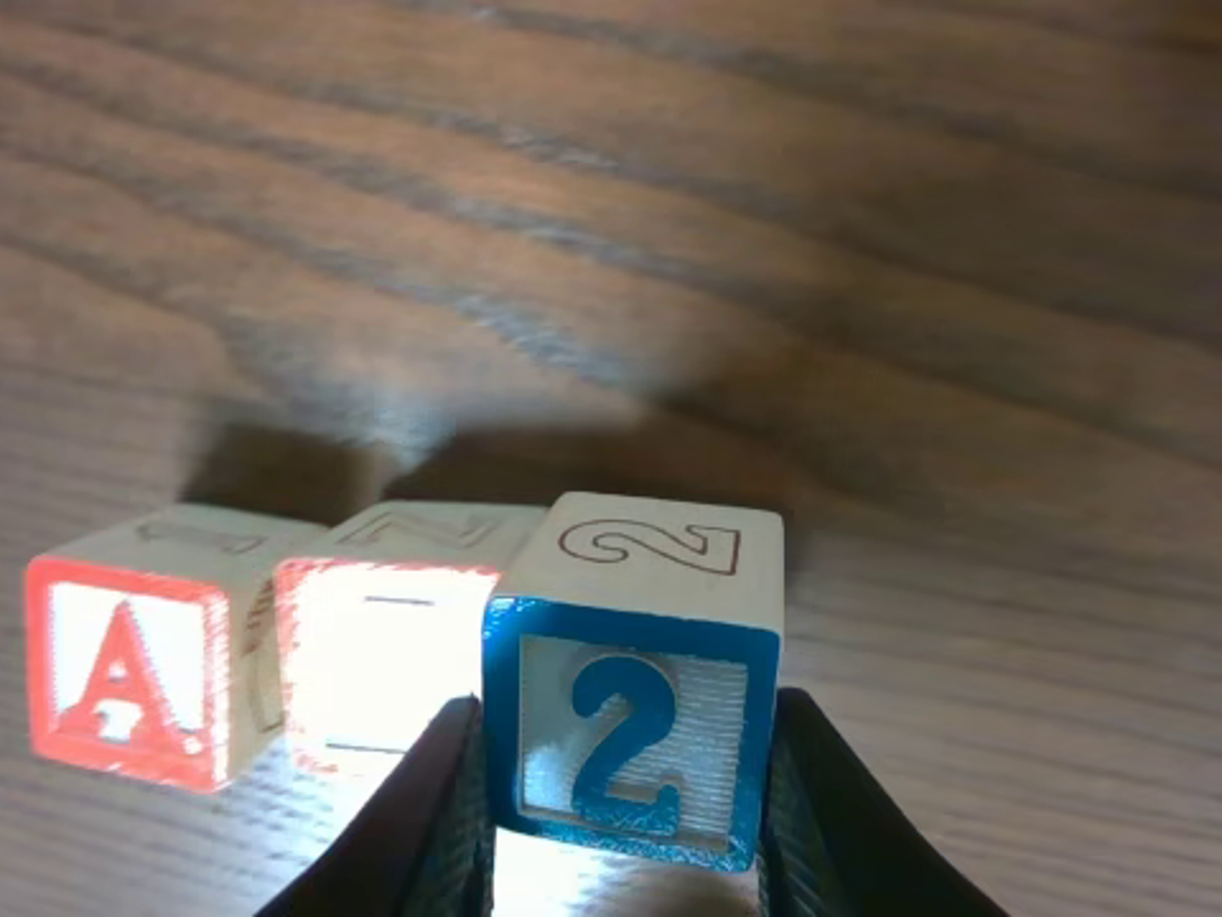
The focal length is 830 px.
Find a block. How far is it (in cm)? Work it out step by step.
Location: (632, 622)
Opposite edges: (485, 661), (771, 693)
Apparent size = sqrt((771 - 485)**2 + (693 - 661)**2) = 288 px
True size ~ 2.9 cm
Depth = focal length * true size / apparent size = 830 * 2.9 / 288 = 8.4 cm
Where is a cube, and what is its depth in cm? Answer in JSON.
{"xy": [390, 584], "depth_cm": 10.2}
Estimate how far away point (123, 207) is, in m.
0.131
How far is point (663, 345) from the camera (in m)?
0.122
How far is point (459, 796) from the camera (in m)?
0.075
